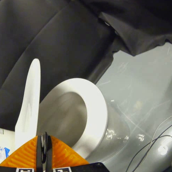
Prompt: how much behind pixel (133, 87) is pixel (90, 51)
Measure in m. A rough figure will do.
Response: 0.13 m

Prompt: how much behind pixel (11, 132) is pixel (49, 27)
Measure in m. A rough figure will do.
Response: 0.14 m

Prompt: how much behind pixel (1, 152) is pixel (15, 46)
Measure in m. A rough figure will do.
Response: 0.22 m

Prompt: What distance separates pixel (5, 102) from the camera (m)? A rough figure will do.
Response: 0.61 m

Prompt: How far is pixel (49, 27) from pixel (1, 152) (m)? A rough figure will do.
Response: 0.83 m

Prompt: how far between pixel (133, 87) and pixel (15, 46)
Measure in m. A rough figure will do.
Response: 0.78 m

